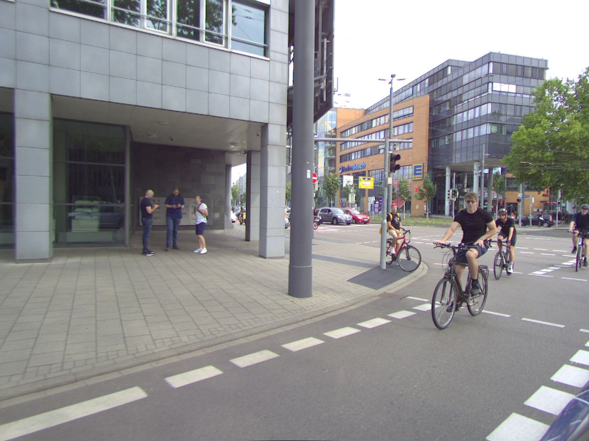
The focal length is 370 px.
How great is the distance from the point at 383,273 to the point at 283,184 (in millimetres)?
47110

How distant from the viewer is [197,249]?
439 inches

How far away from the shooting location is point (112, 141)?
47.6 ft

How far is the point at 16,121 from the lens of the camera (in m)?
7.78

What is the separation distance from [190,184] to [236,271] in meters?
11.7

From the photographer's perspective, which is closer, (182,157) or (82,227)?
(82,227)

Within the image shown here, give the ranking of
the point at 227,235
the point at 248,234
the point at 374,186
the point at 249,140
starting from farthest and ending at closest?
the point at 374,186, the point at 227,235, the point at 248,234, the point at 249,140

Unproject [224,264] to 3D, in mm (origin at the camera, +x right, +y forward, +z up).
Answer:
(-1745, 9057, -1060)

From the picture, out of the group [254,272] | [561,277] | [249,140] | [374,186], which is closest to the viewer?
[254,272]

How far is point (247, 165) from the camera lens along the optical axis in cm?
1633

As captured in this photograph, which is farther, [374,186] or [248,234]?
[374,186]

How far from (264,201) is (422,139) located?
225 ft

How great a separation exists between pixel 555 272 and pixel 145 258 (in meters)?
10.6

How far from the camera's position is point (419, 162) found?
71.7 m

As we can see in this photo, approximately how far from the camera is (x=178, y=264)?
877 centimetres

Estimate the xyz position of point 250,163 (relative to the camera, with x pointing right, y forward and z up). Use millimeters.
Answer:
(-1963, 16014, 2405)

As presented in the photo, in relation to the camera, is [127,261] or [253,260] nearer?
[127,261]

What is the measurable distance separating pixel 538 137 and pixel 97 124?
53.0 meters

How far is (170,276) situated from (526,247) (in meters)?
15.5

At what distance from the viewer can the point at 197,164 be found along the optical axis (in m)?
19.0

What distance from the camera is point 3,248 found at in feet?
31.3

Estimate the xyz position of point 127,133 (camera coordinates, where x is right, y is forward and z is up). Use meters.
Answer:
(-5.17, 11.23, 2.57)

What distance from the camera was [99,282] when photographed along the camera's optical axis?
21.8ft
